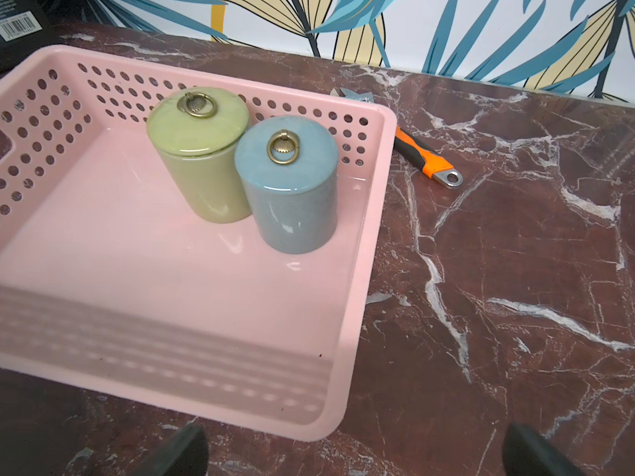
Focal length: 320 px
Tell me, which is closer to the gripper's fingertips: the green canister at (198, 122) or the blue canister at (285, 157)?

blue canister

Tell me whether the green canister at (198, 122) is left or right of the pink basket at (79, 283) in the image.

right

To get the blue canister at (285, 157) onto the pink basket at (79, 283), is the required image direction down or up?

down

